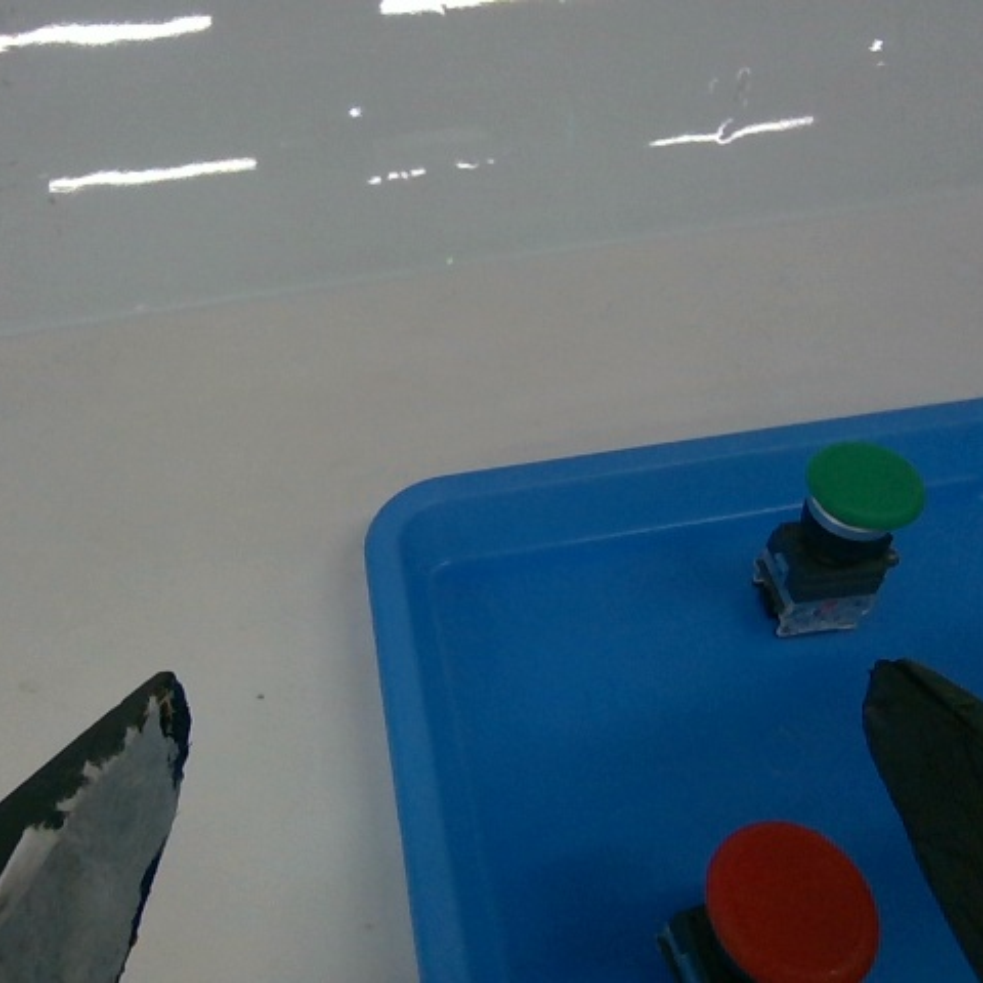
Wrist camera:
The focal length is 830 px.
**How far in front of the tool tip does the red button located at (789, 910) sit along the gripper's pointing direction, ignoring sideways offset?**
~4.0 cm

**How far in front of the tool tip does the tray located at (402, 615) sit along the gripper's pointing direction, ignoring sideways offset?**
~16.5 cm

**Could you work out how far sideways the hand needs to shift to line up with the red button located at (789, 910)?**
6.6 cm to the right

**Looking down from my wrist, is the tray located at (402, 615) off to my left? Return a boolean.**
True

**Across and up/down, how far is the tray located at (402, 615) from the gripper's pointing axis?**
2.8 cm to the left; 11.4 cm down

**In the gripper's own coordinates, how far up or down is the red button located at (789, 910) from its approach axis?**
10.2 cm down

